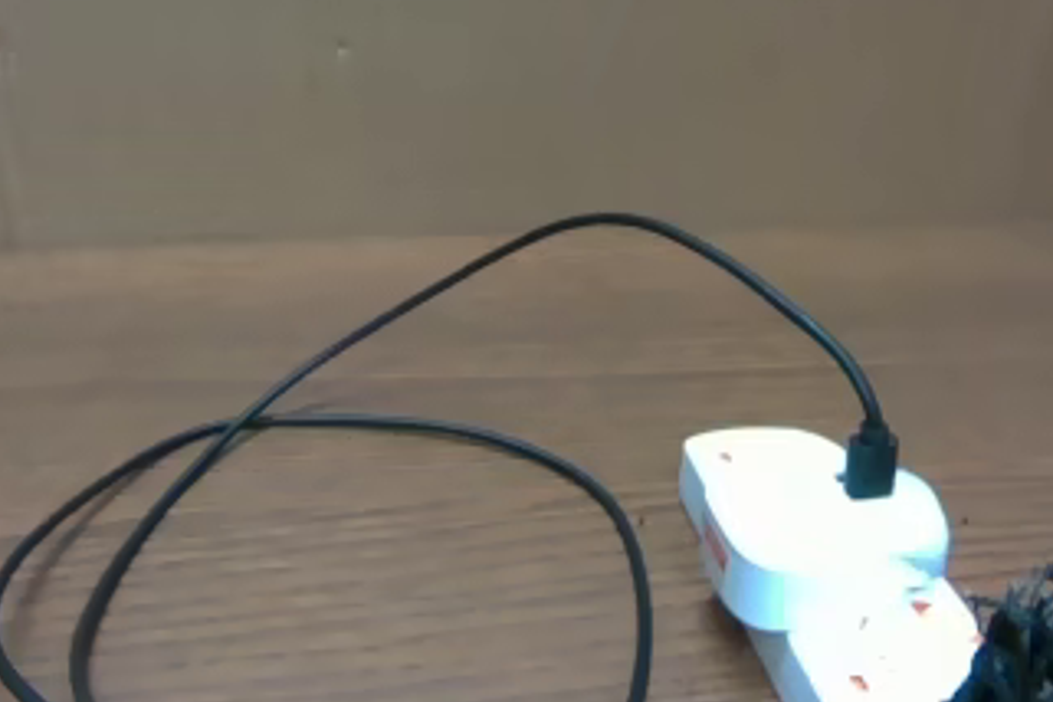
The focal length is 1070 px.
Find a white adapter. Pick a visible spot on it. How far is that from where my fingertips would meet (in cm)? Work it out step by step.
Where the fingertips would meet: pixel (457, 661), depth ≈ 9.5 cm
White adapter: pixel (821, 559), depth ≈ 30.6 cm
Ahead = object depth - fingertip depth = 30.6 - 9.5 = 21.1 cm
Right of the fingertips ≈ 10.5 cm
Down from the fingertips ≈ 4.8 cm
Distance = √(ahead² + right² + down²) = √(21.1² + 10.5² + 4.8²) = 24.1 cm
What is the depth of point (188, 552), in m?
0.383
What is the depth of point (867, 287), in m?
0.581
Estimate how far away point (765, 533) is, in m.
0.313
